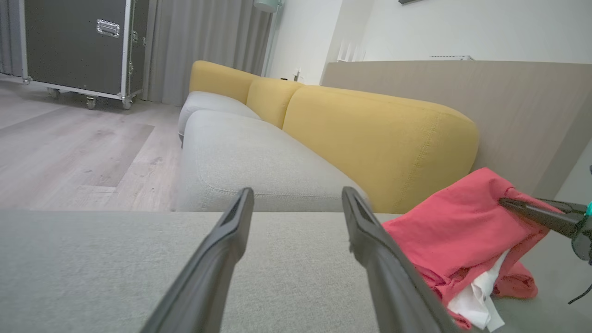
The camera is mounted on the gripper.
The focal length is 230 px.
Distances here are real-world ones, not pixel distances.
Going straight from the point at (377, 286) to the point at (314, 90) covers 1381 mm.
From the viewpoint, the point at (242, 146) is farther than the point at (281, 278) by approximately 514 mm.
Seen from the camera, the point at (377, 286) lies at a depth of 67 mm.
